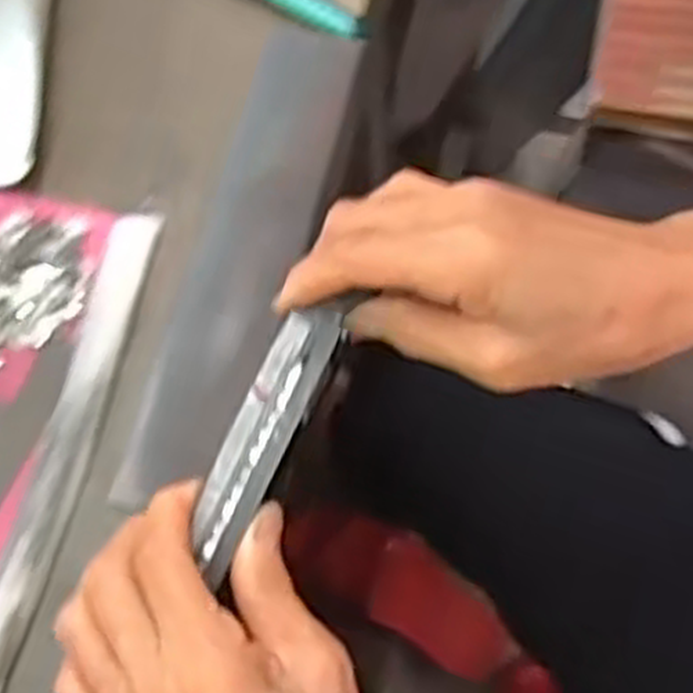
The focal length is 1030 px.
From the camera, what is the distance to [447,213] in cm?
35.0

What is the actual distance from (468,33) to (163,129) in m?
0.968

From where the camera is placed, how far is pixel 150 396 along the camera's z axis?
44.6 cm

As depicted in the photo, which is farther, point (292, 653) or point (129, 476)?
point (129, 476)

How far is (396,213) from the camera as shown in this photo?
0.365 metres

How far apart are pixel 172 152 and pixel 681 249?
0.241 m

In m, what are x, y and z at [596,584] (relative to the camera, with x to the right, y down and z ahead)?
(0.134, 0.128, 0.612)

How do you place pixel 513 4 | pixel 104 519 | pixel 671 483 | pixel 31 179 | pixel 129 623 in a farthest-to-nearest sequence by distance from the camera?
pixel 513 4, pixel 671 483, pixel 31 179, pixel 104 519, pixel 129 623

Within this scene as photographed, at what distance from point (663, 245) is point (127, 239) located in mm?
232

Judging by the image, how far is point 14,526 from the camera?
1.415ft

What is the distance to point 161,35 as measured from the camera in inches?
20.30

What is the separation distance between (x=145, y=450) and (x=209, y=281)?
0.082 metres

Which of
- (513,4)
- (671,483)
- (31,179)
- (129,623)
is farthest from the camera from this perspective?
(513,4)

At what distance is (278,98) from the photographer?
0.497 metres

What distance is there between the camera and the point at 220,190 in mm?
481

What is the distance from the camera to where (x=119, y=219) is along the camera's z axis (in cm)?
47.1

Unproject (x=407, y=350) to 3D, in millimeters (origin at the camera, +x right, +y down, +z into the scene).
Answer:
(21, 1, 381)

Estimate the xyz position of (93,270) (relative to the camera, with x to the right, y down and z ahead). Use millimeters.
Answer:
(-116, -34, 461)

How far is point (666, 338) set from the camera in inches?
14.04

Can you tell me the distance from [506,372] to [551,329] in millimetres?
22

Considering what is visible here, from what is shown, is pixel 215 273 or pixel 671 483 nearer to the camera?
pixel 215 273

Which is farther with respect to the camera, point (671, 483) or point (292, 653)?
point (671, 483)

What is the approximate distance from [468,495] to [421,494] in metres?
0.026
